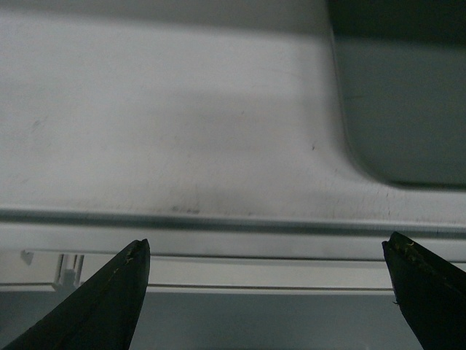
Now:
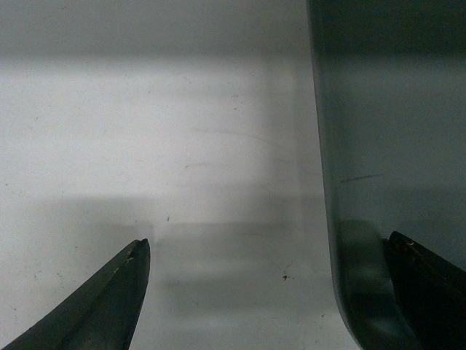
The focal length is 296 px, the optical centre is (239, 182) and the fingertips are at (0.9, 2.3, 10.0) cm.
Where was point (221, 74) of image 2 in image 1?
[272, 40]
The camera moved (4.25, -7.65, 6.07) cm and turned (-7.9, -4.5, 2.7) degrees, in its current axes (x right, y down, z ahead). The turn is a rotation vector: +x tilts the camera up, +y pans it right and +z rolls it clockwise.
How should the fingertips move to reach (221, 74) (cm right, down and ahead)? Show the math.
Same point in image 1: (272, 40)
Lens distortion: small
Corrected for the turn = (272, 40) rotated by (7.9, 4.5, -2.7) degrees = (291, -18)
Shift in y = -18 − 74 = -92 px
Pixels from centre = -18 − 182 = -200 px
Depth = (focal length × move down − pixels from centre × move ahead) ÷ shift = (296 × (-7.65) − (-200) × 6.07) ÷ (-92) = (-2264.4 − (-1214)) ÷ (-92) = -1050.4 ÷ (-92) = 11.4 cm
Right of the camera = (x − centre x) × depth ÷ focal length = (221 − 239) × 11.4 ÷ 296 = -0.7 cm
Down from the camera = (y − centre y) × depth ÷ focal length = (74 − 182) × 11.4 ÷ 296 = -4.2 cm
From the fingertips = (right, down, depth) − fingertips = (-0.7, -4.2, 11.4) − (0.9, 2.3, 10.0) = (-1.6, -6.5, 1.4) cm
Is that point where the fingertips would close? no
